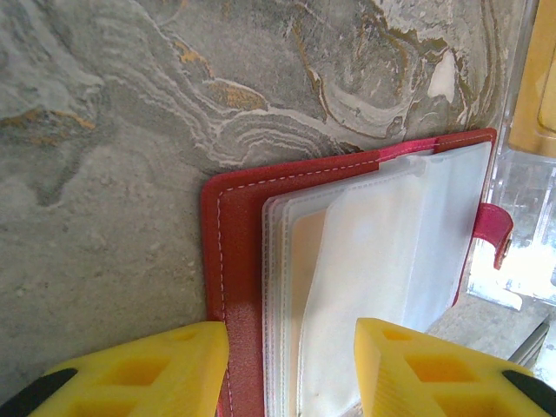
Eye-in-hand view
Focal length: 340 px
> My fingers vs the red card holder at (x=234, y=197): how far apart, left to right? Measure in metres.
It's 0.012 m to the left.
